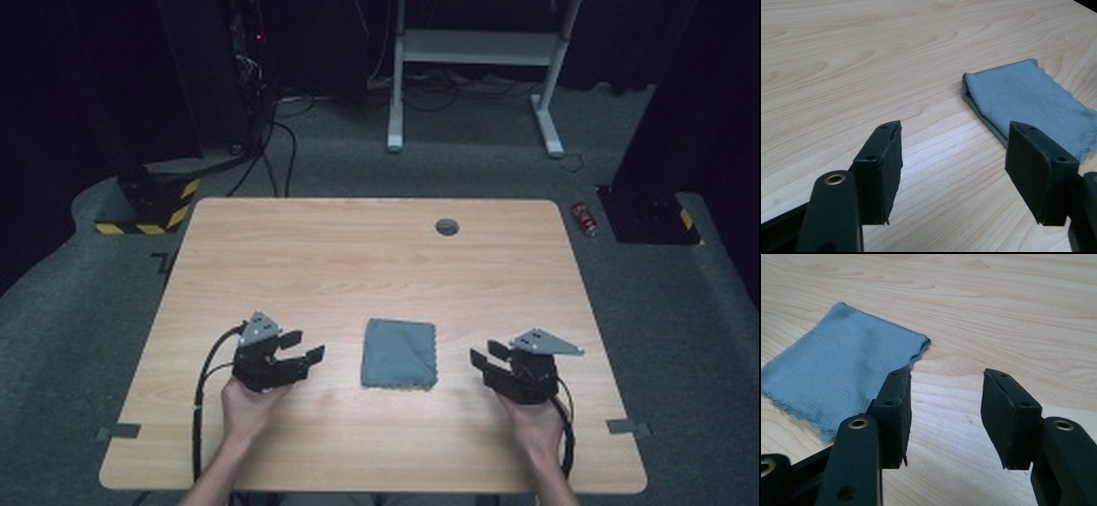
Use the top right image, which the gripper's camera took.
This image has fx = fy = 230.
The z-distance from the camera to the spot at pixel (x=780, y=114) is 17 centimeters.
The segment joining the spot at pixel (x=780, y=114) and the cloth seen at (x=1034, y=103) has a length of 23 centimeters.
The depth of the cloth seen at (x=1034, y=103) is 23 centimeters.
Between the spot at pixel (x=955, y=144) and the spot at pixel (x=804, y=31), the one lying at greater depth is the spot at pixel (x=804, y=31).
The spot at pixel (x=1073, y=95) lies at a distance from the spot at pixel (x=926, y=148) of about 19 centimeters.
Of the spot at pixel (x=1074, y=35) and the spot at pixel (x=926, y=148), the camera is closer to the spot at pixel (x=926, y=148).
